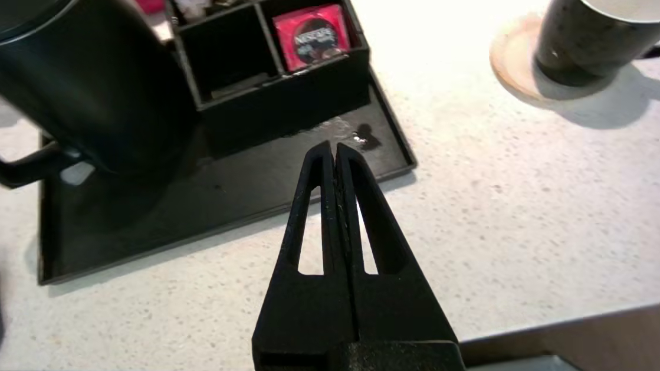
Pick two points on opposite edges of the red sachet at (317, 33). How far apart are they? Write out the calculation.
True size: about 6.2 cm
Endpoints: (281, 44), (345, 25)
Size in pixels = sqrt((345 - 281)^2 + (44 - 25)^2) = 67 px
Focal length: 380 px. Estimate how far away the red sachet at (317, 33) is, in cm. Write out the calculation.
Depth = focal length * true size / size in pixels = 380 * 6.2 / 67 = 35.2 cm
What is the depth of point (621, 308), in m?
0.30
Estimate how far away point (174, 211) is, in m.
0.37
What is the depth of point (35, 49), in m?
0.24
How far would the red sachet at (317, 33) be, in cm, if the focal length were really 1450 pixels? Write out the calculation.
Depth = focal length * true size / size in pixels = 1450 * 6.2 / 67 = 134.2 cm
